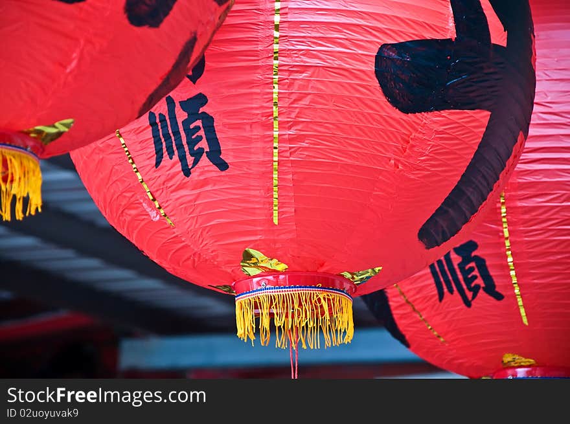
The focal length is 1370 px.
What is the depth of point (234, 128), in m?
1.930
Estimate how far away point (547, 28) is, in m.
2.347
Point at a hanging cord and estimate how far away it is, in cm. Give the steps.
Location: (296, 353)
Endpoints: (293, 330), (295, 379)
Size in the image = √((295 - 293)² + (379 - 330)²) = 49 px
True size ≈ 7.7 cm
Depth = focal length × true size / size in the image = 1370 × 7.7 / 49 = 215.3 cm
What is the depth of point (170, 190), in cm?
199.3
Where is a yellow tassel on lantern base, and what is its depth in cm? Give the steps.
Location: (296, 310)
Endpoints: (236, 307), (352, 312)
Size in the image = √((352 - 236)² + (312 - 307)²) = 116 px
True size ≈ 17.4 cm
Depth = focal length × true size / size in the image = 1370 × 17.4 / 116 = 205.5 cm
